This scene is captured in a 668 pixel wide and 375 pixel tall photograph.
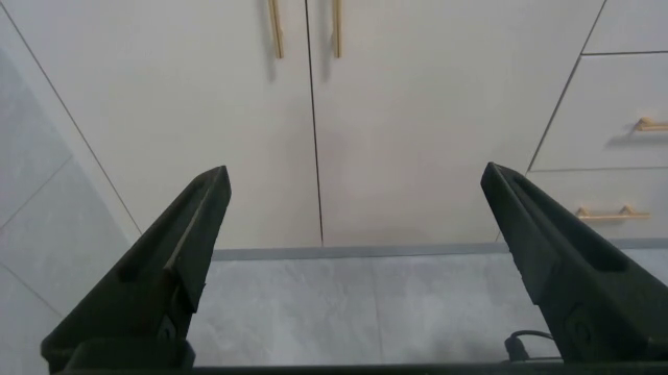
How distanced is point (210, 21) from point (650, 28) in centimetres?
54.9

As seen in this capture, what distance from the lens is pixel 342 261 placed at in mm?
756

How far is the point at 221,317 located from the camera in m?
0.696

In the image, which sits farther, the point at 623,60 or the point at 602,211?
the point at 602,211

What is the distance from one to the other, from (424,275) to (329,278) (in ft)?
0.663

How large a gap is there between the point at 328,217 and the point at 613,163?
497 mm

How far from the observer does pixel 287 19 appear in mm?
416

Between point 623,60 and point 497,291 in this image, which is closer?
point 623,60

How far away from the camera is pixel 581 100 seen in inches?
19.18

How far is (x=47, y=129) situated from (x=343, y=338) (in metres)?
0.608

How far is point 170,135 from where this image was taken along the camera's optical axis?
1.740ft

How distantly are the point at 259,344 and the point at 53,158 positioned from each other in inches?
18.60

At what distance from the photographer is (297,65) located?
1.489 feet

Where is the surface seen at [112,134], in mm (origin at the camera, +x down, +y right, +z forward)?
(-91, -347, 529)

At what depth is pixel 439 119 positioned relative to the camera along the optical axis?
19.98 inches

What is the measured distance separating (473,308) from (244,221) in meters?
0.474

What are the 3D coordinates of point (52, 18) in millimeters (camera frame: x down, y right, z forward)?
(-214, -343, 411)

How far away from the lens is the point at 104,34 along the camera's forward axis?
0.431 meters

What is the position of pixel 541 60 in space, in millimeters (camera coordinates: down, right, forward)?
(-176, 276, 449)

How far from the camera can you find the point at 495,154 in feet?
1.818
